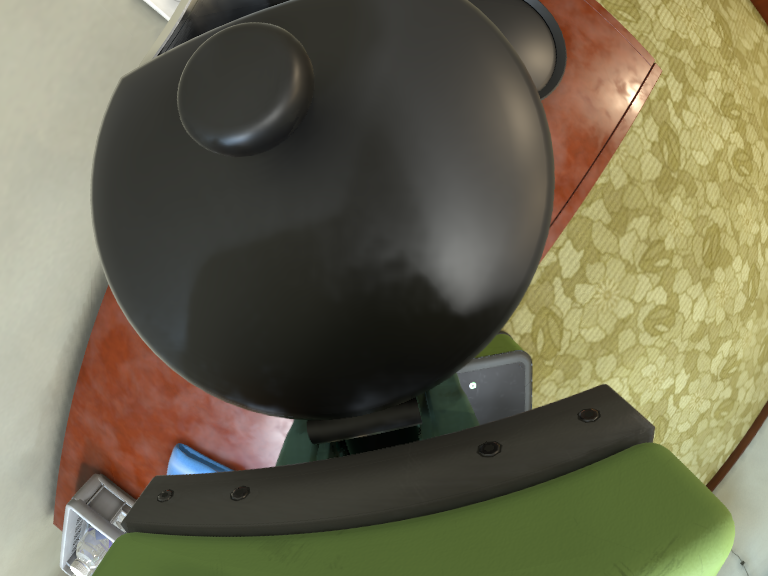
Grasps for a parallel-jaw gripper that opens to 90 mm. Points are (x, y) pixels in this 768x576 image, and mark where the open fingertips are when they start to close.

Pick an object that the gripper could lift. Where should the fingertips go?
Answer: [[164, 114], [379, 104]]

